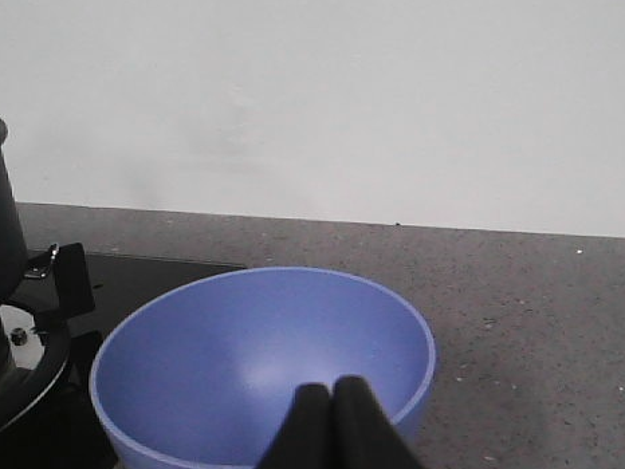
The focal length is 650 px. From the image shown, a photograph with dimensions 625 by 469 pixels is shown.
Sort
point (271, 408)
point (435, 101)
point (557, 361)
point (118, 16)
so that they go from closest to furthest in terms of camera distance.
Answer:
1. point (271, 408)
2. point (557, 361)
3. point (435, 101)
4. point (118, 16)

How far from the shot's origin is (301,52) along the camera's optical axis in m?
0.532

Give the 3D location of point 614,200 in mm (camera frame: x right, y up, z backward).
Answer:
(242, 27, -522)

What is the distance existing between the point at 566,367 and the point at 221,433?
0.206 meters

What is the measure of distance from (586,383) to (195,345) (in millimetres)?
222

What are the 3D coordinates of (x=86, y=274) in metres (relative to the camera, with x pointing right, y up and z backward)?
(-0.144, -0.025, -0.425)

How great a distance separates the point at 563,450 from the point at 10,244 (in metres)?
0.307

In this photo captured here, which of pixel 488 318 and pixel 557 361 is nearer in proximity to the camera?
pixel 557 361

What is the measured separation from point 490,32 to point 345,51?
111 mm

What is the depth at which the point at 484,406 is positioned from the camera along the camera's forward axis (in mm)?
359

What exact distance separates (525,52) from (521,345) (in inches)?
8.70

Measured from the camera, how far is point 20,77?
60.6cm

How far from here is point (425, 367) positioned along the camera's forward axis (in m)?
0.283

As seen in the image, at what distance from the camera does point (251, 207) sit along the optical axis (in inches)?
23.96

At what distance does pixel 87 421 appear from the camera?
361 mm

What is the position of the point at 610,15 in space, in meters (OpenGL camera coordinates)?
(0.210, 0.154, -0.464)

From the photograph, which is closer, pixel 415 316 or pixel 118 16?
pixel 415 316

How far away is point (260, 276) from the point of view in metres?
0.357

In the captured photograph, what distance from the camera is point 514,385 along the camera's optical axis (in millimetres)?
375

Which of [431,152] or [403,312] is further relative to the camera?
[431,152]

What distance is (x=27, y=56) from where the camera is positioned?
59.5cm

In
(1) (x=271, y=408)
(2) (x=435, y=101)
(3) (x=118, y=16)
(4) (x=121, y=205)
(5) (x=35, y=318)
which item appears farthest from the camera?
(4) (x=121, y=205)

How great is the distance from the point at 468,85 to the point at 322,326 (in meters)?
0.259
